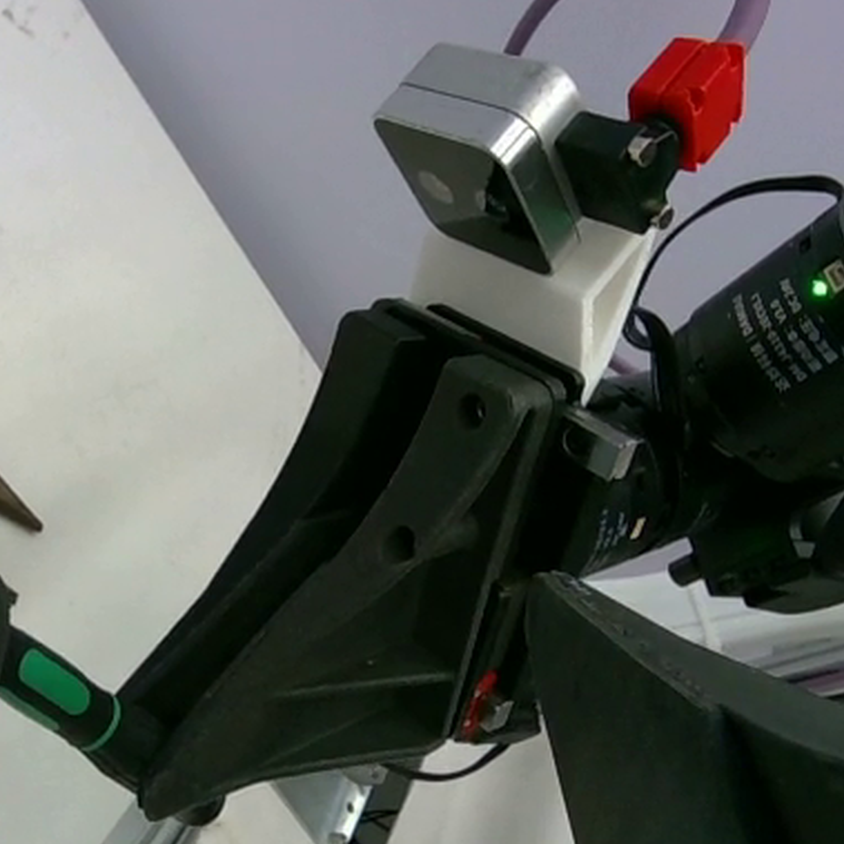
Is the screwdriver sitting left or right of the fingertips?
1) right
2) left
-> 2) left
